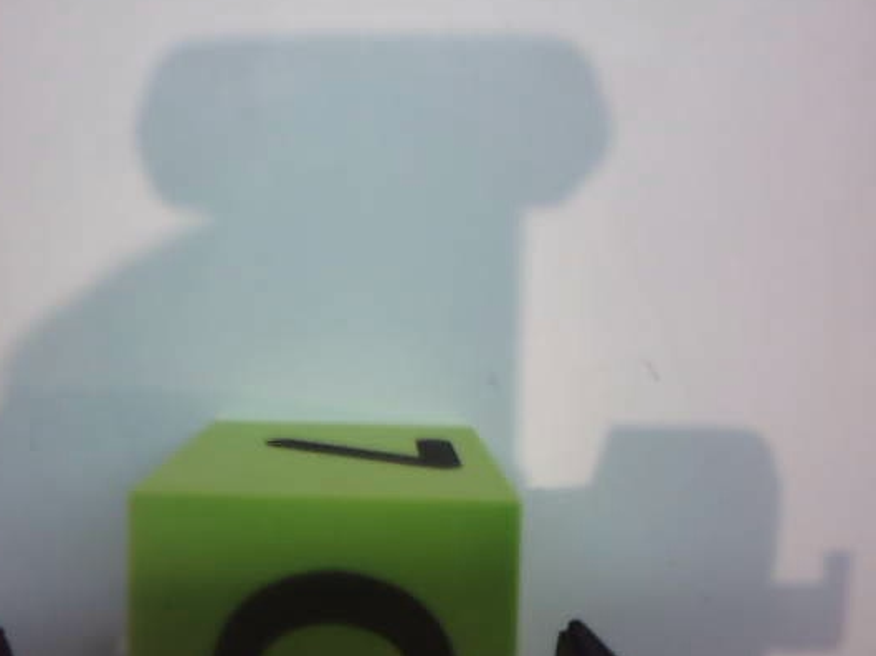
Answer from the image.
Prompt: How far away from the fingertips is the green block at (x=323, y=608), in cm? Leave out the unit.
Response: 0.7

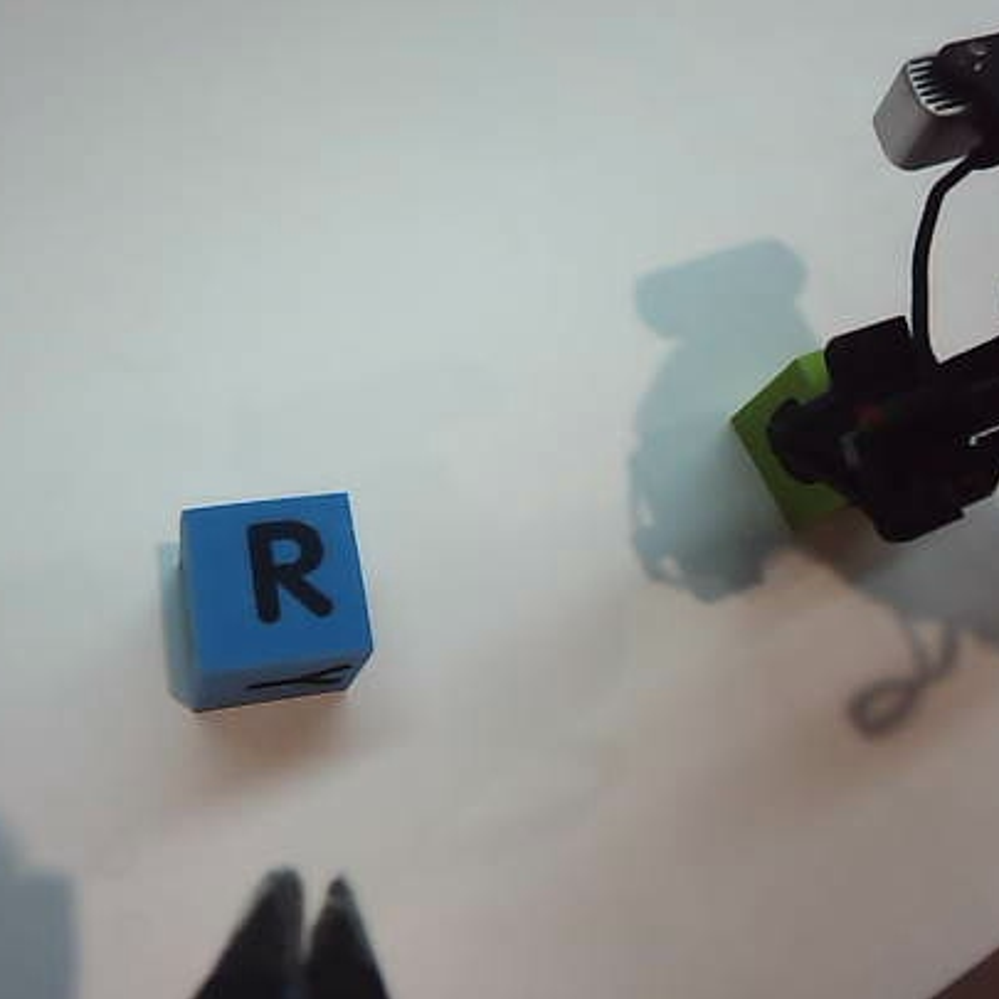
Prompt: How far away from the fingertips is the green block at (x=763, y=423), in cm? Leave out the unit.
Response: 36.6

